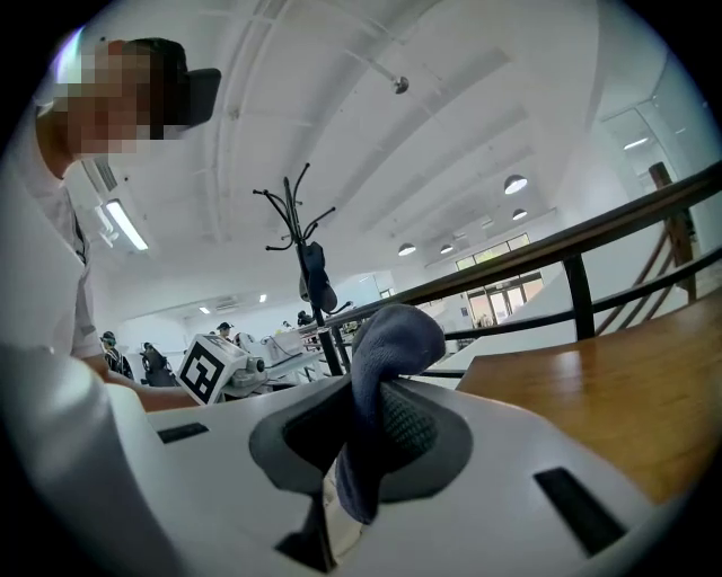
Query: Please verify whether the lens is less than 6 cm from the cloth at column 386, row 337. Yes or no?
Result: No
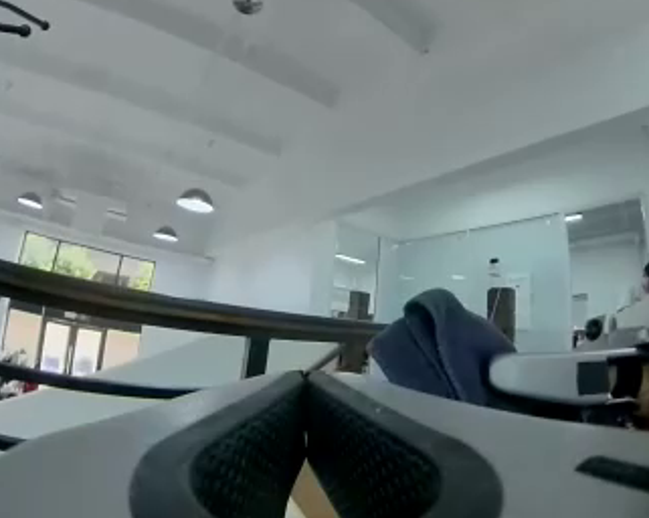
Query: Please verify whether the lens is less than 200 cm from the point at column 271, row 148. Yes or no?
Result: No
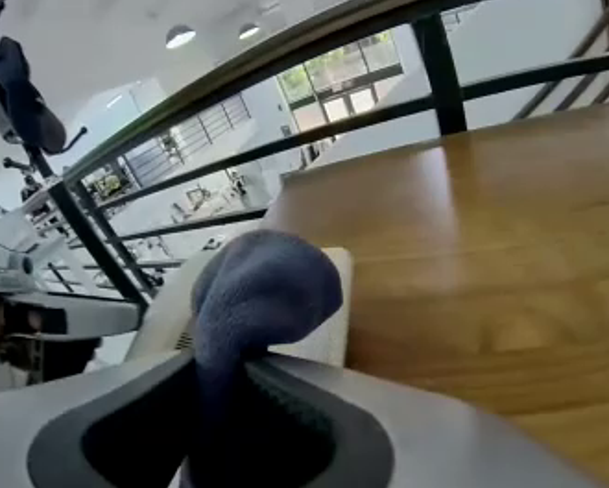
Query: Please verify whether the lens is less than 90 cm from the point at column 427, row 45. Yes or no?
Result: Yes
